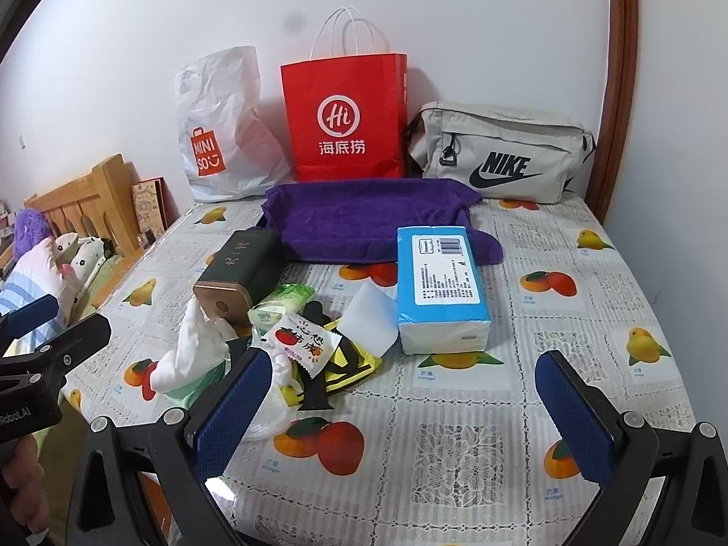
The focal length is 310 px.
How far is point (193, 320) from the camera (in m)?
0.271
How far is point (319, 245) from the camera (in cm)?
40.9
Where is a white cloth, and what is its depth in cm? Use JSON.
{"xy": [195, 348], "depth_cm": 25.8}
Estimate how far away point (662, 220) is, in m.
0.456
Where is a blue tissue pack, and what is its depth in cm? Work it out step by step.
Pixel: (438, 286)
Endpoints: (396, 291), (482, 288)
Span in pixels = √((482 − 396)² + (291 − 288)²) = 86 px
Actual span ≈ 8.7 cm
Distance = focal length × actual span ÷ span in pixels = 310 × 8.7 ÷ 86 = 31.4 cm
